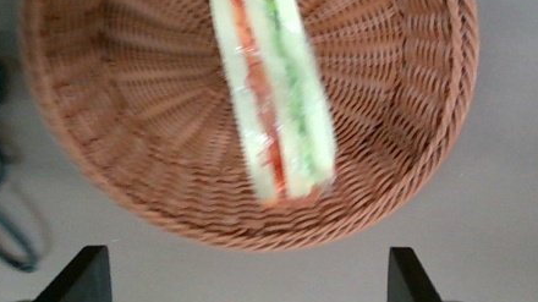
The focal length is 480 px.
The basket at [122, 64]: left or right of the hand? Left.
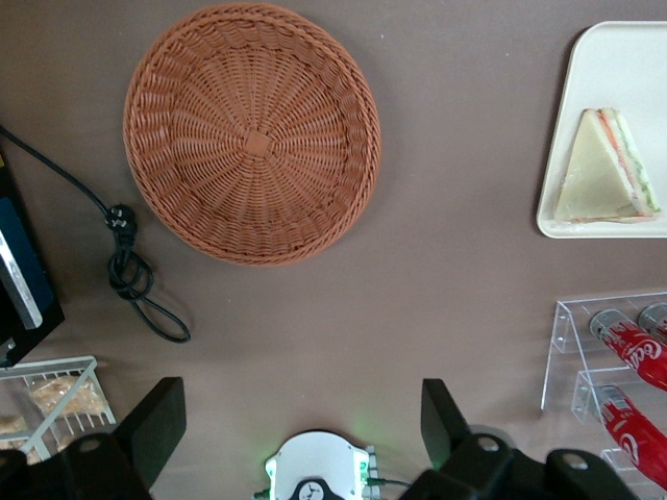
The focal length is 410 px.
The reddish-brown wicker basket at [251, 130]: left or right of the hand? Left.
